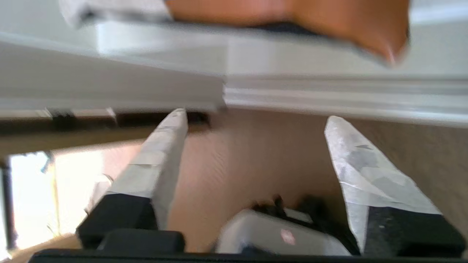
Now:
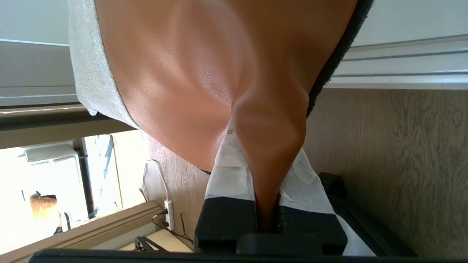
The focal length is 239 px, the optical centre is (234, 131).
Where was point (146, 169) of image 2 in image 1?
[96, 189]
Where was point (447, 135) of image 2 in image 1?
[420, 162]
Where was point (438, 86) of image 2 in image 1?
[417, 119]
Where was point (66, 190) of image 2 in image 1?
out of view
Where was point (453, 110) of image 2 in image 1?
[425, 140]
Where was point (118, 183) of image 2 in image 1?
[55, 203]
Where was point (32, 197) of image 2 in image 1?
out of view
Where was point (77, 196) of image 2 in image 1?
out of view
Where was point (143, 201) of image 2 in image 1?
hidden
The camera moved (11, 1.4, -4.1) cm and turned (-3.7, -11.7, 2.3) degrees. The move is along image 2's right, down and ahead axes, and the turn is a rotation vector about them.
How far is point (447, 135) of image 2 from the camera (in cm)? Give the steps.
In image 1: (420, 162)
Lens distortion: small
Corrected for the turn = (420, 162) rotated by (3.7, 11.7, -2.3) degrees = (514, 141)
Shift in x = 514 − 447 = 67 px
Pixels from centre = 514 − 234 = 280 px
Depth = (focal length × move right − pixels from centre × move ahead) ÷ shift = (239 × 11 − 280 × (-4.1)) ÷ 67 = (2629 − (-1148)) ÷ 67 = 3777 ÷ 67 = 56.4 cm
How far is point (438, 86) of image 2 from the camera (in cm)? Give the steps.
In image 1: (417, 119)
Lens distortion: small
Corrected for the turn = (417, 119) rotated by (3.7, 11.7, -2.3) degrees = (511, 89)
Shift in x = 511 − 438 = 73 px
Pixels from centre = 511 − 234 = 277 px
Depth = (focal length × move right − pixels from centre × move ahead) ÷ shift = (239 × 11 − 277 × (-4.1)) ÷ 73 = (2629 − (-1135.7)) ÷ 73 = 3764.7 ÷ 73 = 51.6 cm
